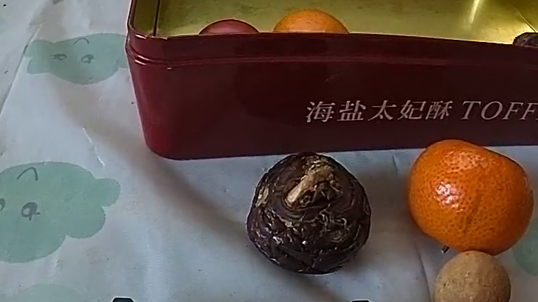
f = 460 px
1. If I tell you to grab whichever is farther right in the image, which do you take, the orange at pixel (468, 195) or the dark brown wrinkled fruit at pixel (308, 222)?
The orange
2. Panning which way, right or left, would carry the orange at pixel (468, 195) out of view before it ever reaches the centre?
Left
